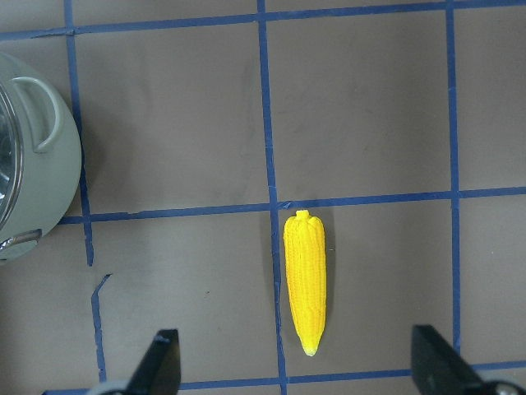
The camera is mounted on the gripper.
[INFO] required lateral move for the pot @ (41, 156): Left
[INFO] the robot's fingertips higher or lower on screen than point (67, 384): Higher
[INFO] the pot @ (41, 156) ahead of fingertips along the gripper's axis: 8.9 in
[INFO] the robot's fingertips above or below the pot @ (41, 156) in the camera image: Below
